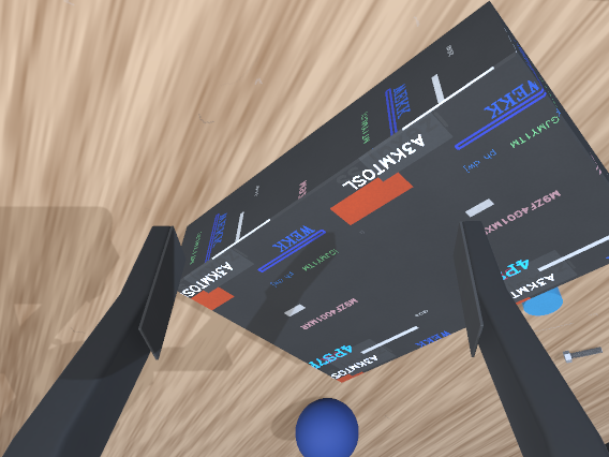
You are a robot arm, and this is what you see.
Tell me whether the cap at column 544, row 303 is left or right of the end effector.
right

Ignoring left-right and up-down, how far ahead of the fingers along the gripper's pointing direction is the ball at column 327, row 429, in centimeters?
5cm

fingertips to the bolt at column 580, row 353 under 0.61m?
yes

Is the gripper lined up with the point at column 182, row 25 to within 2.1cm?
no

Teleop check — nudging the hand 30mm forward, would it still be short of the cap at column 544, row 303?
yes

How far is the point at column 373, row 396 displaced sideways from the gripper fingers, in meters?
right by 0.03m

